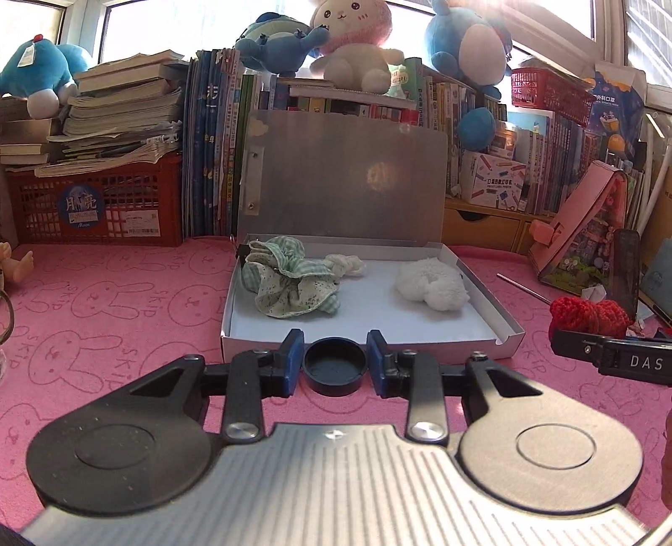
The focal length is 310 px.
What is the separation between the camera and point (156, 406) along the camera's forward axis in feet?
0.20

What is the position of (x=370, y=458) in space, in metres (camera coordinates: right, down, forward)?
(0.007, 0.038, 0.053)

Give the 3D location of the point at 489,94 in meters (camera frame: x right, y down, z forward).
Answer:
(0.311, -0.344, 0.516)

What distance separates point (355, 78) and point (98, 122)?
0.42 metres

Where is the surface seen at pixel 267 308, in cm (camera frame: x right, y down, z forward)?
(-7.2, 4.7, 32.3)

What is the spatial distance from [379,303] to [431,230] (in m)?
0.18

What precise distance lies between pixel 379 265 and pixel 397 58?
365 millimetres

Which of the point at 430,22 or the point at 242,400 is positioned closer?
the point at 242,400

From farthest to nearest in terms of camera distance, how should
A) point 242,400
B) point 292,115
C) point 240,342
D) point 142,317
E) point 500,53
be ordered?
point 500,53 → point 292,115 → point 142,317 → point 240,342 → point 242,400

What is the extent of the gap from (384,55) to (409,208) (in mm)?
284

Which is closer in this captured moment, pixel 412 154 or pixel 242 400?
pixel 242 400

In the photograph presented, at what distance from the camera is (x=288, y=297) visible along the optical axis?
1.102 ft

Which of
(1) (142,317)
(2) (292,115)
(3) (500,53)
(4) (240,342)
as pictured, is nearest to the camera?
(4) (240,342)

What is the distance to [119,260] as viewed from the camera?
379 millimetres

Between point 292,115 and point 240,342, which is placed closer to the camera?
point 240,342

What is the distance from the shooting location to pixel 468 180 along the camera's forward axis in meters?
0.53

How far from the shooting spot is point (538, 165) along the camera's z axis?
20.50 inches

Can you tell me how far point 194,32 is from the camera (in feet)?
1.63

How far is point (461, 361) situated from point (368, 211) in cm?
27.0

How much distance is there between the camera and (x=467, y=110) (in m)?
0.51

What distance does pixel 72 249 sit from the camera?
38.2cm

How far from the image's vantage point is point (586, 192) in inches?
16.58
